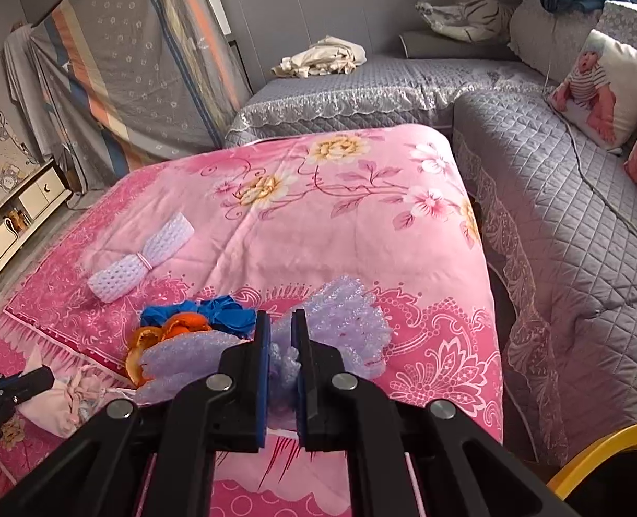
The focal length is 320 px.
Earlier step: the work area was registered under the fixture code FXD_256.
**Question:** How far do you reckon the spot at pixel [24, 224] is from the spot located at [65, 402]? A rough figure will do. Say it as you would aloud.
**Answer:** two hundred ninety-three centimetres

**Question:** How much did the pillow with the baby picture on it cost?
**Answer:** Can't tell from the photo.

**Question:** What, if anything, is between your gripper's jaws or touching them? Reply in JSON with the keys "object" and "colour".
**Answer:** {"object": "bunched sheer fabric", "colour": "light purple"}

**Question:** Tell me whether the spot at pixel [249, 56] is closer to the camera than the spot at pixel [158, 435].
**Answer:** no

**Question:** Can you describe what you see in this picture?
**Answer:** A black two-jawed gripper reaches over a pink floral cloth with several bunched fabric items on it, in a room with a grey quilted corner sofa.

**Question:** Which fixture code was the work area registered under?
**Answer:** The work area was registered under FXD_256.

